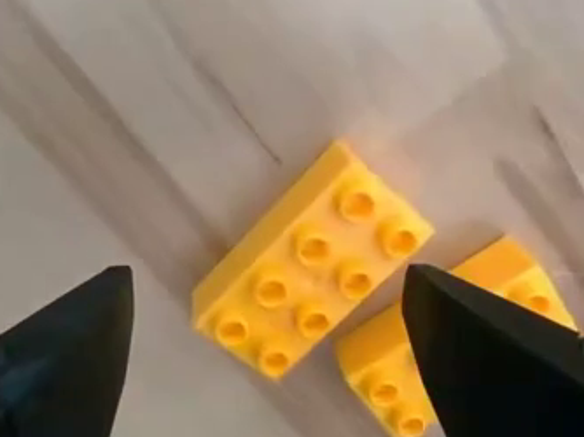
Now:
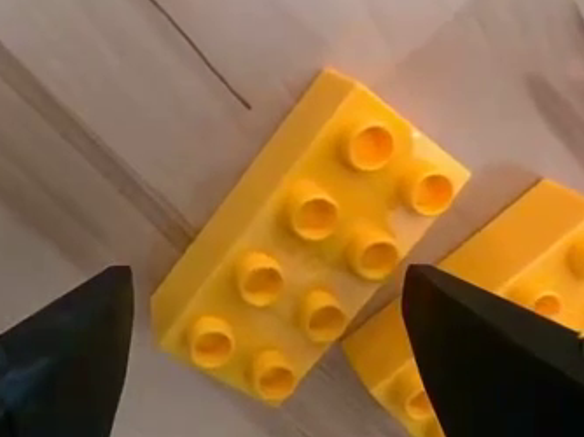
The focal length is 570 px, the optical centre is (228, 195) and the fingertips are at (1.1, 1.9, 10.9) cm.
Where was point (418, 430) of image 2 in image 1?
[381, 414]
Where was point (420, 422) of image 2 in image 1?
[383, 407]
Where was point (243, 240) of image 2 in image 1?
[262, 258]
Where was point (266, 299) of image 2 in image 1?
[274, 303]
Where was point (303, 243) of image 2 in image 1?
[304, 267]
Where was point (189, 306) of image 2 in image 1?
[219, 301]
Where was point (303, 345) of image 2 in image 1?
[297, 339]
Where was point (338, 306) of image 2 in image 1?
[325, 314]
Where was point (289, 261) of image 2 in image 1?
[293, 278]
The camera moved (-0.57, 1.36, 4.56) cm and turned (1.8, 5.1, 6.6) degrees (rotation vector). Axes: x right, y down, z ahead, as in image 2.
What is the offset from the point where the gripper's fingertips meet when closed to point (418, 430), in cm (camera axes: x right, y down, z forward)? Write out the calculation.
In image 1: (381, 414)
Lens distortion: small
Corrected for the turn = (381, 414) rotated by (-1.8, -5.1, -6.6) degrees = (354, 414)
Disparity in x = 354 - 418 = -64 px
Pixels from centre = 354 - 228 = 126 px
Depth = (focal length * move right - pixels from centre * move ahead) / disparity = (570 * (-0.57) - 126 * 4.56) / (-64) = (-324.9 - 574.56) / (-64) = -899.46 / (-64) = 14.1 cm
Right of the camera = (x - centre x) * depth / focal length = (418 - 228) * 14.1 / 570 = 4.7 cm
Down from the camera = (y - centre y) * depth / focal length = (430 - 195) * 14.1 / 570 = 5.8 cm
From the fingertips = (right, down, depth) - fingertips = (4.7, 5.8, 14.1) - (1.1, 1.9, 10.9) = (3.6, 3.9, 3.2) cm
Between the fingers? no
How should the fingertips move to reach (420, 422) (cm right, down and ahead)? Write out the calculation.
In image 1: (383, 407)
Lens distortion: small
Corrected for the turn = (383, 407) rotated by (-1.8, -5.1, -6.6) degrees = (355, 406)
Disparity in x = 355 - 420 = -65 px
Pixels from centre = 355 - 228 = 127 px
Depth = (focal length * move right - pixels from centre * move ahead) / disparity = (570 * (-0.57) - 127 * 4.56) / (-65) = (-324.9 - 579.12) / (-65) = -904.02 / (-65) = 13.9 cm
Right of the camera = (x - centre x) * depth / focal length = (420 - 228) * 13.9 / 570 = 4.7 cm
Down from the camera = (y - centre y) * depth / focal length = (422 - 195) * 13.9 / 570 = 5.5 cm
From the fingertips = (right, down, depth) - fingertips = (4.7, 5.5, 13.9) - (1.1, 1.9, 10.9) = (3.6, 3.6, 3.0) cm
Between the fingers? no
